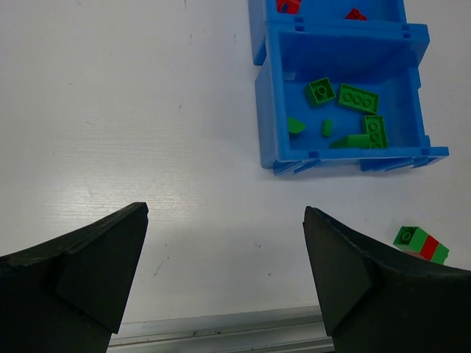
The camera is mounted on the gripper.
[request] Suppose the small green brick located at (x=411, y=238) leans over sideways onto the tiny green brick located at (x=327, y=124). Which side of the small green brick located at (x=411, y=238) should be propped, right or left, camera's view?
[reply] Left.
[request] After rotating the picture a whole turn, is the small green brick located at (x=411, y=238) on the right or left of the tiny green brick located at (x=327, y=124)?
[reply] Right.
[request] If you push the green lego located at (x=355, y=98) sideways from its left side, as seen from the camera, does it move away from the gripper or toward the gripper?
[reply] Away from the gripper.
